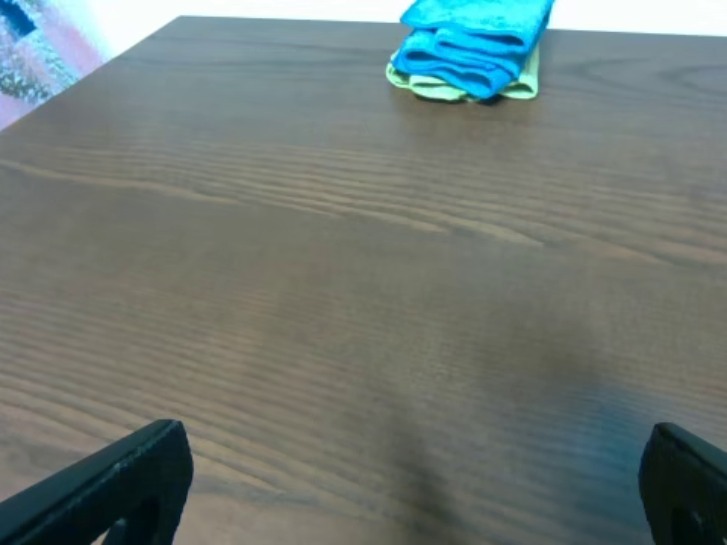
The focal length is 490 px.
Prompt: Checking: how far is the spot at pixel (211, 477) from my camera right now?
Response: The spot at pixel (211, 477) sits about 23.2 centimetres away.

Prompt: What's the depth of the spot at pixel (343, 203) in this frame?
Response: The depth is 35.6 centimetres.

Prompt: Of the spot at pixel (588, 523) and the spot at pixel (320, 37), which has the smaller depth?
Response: The spot at pixel (588, 523) is the nearer one.

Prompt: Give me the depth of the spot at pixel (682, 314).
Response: Depth: 25.2 centimetres.

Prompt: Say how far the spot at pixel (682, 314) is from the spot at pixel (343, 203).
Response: It comes to 22.7 centimetres.

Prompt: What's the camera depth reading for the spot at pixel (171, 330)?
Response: Maybe 29.7 centimetres.

